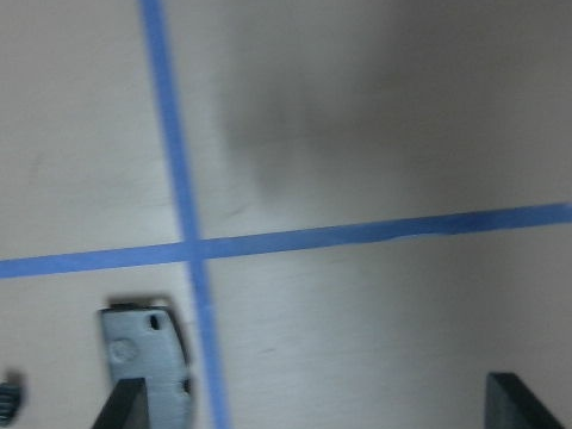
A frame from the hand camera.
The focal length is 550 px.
### How far from the camera would you say pixel (460, 219) is in cm?
around 26.9 centimetres

### depth of pixel (142, 367)
I need it in cm.
around 29.6 centimetres

### Compute the depth of pixel (112, 118) in camera coordinates. I need it in cm.
around 26.0 centimetres

### Let me know the depth of pixel (435, 241). I need it in cm.
around 27.3 centimetres

### What distance separates pixel (219, 317) from the camera in cm?
around 29.0 centimetres

